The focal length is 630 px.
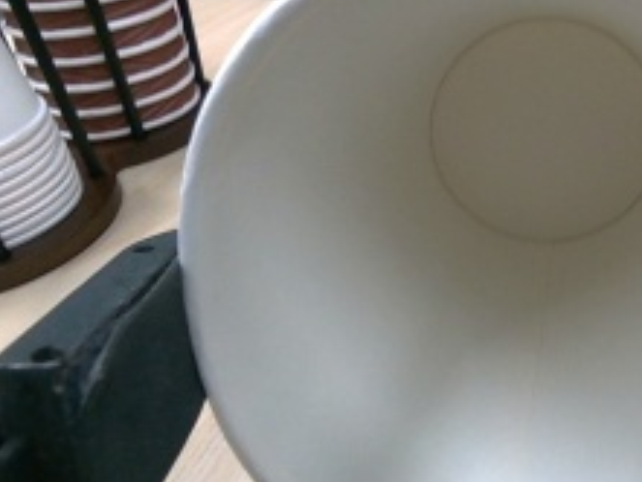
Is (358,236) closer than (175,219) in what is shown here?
Yes

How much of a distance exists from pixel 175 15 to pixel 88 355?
329 millimetres

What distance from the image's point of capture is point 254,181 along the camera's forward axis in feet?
0.25

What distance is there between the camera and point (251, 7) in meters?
0.55

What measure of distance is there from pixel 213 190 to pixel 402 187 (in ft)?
0.12

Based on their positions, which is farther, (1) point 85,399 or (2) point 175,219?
(2) point 175,219

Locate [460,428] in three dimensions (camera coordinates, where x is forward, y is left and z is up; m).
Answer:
(0.086, -0.019, -0.026)

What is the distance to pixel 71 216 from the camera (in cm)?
31.0

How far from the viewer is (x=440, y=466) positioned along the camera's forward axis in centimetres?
8.1

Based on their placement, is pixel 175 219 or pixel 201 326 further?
pixel 175 219

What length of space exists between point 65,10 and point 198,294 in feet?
0.94

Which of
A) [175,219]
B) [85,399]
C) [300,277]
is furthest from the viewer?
[175,219]

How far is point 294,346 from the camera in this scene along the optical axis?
83 mm

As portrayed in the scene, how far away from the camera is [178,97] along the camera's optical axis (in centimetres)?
36.8

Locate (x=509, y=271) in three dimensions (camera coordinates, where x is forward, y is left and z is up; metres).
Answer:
(0.109, -0.034, -0.005)

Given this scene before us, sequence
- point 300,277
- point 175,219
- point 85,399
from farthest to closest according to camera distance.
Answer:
point 175,219 → point 300,277 → point 85,399

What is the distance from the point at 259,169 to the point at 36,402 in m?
0.03

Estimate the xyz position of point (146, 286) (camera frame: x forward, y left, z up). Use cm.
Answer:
(7.3, 1.9, -0.5)

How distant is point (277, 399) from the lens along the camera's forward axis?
0.08 m

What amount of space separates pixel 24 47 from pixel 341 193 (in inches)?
11.90

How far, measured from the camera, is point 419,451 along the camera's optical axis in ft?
0.27

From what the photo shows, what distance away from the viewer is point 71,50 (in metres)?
0.33

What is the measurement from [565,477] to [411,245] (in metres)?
0.04
